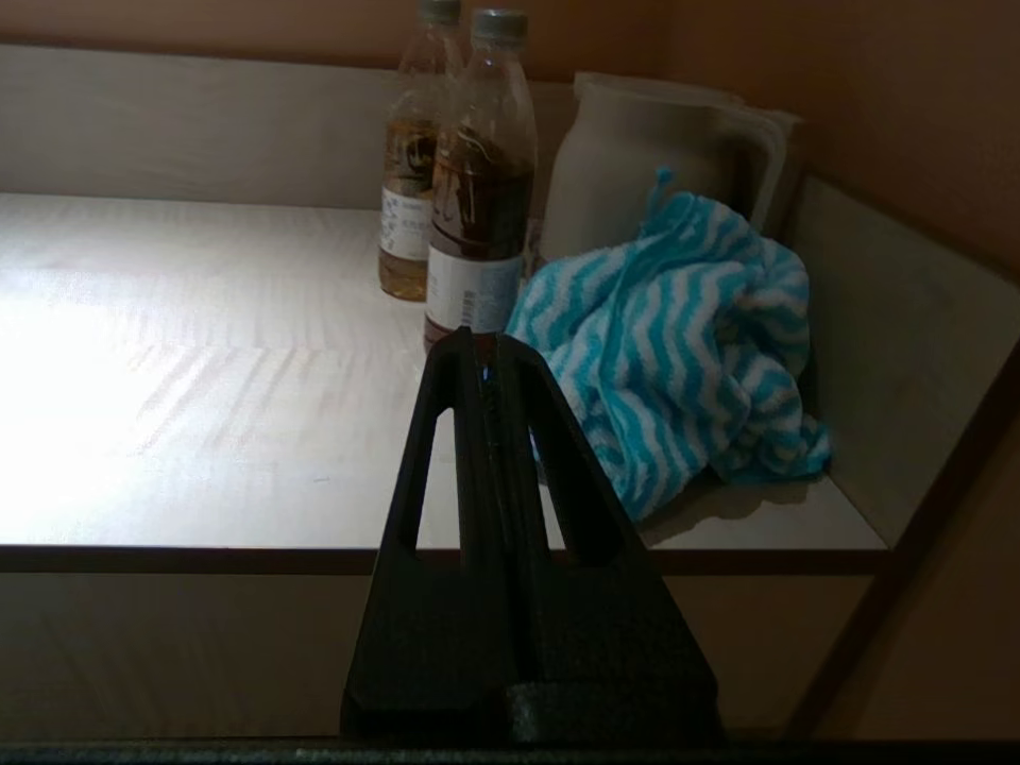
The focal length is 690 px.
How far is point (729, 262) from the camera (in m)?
0.369
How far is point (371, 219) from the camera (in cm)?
75.6
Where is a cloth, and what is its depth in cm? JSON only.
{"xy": [661, 320], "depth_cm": 35.9}
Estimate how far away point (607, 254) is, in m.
0.410
